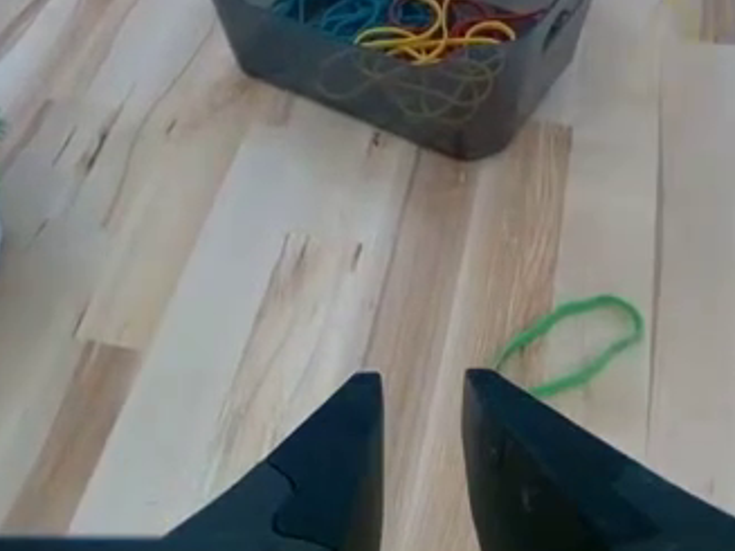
the depth at the spot at (x=144, y=342)?
33.2cm

Checking: how far is the spot at (x=187, y=205) from my camera right now?
37.7cm

How far is the spot at (x=495, y=333) from where the picture was taken?
32.2cm

Compared with the spot at (x=560, y=367), is the spot at (x=122, y=136) closer to the camera? Return a boolean.
False

What's the z-distance of the spot at (x=338, y=354) from the camera?
32.2cm

Report the depth value at the spot at (x=64, y=302).
34.7cm

Find the real distance, not the image one, between the spot at (x=64, y=302) and the spot at (x=560, y=367).
23.2cm

